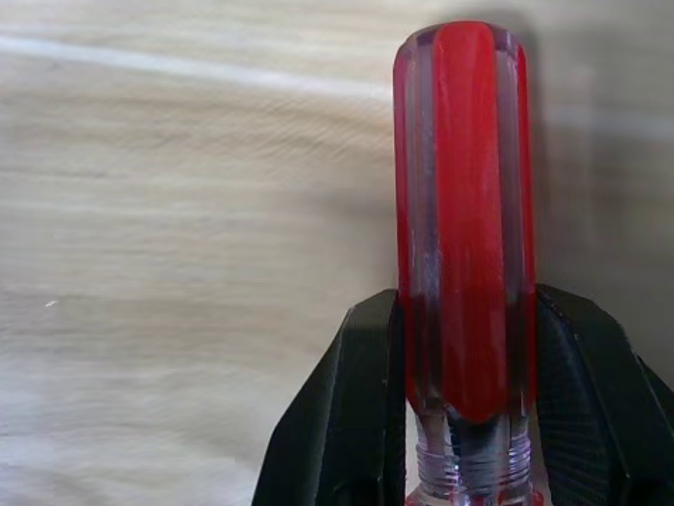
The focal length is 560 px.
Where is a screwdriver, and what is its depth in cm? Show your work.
Position in the image: (466, 300)
Endpoints: (399, 296), (534, 290)
Apparent size = √((534 - 399)² + (296 - 290)²) = 135 px
Actual size ≈ 2.2 cm
Distance = focal length × actual size / apparent size = 560 × 2.2 / 135 = 9.1 cm
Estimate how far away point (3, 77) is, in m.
0.113
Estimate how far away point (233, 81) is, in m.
0.110
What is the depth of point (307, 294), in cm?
10.8
